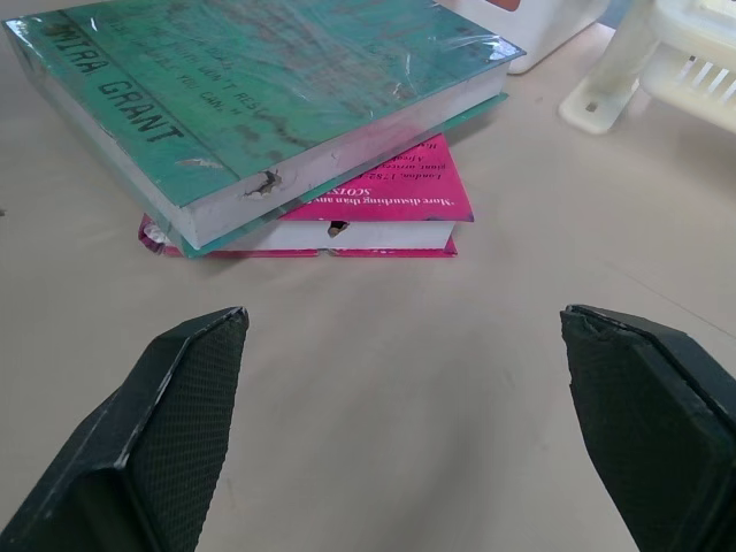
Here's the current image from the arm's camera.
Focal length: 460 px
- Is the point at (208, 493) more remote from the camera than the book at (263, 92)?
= No.
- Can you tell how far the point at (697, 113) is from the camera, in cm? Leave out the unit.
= 28.6
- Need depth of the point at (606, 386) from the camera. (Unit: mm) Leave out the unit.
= 80
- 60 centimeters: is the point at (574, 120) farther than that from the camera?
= No.
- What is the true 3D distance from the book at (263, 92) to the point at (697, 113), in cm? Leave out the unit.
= 27.0
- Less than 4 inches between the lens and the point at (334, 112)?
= No.
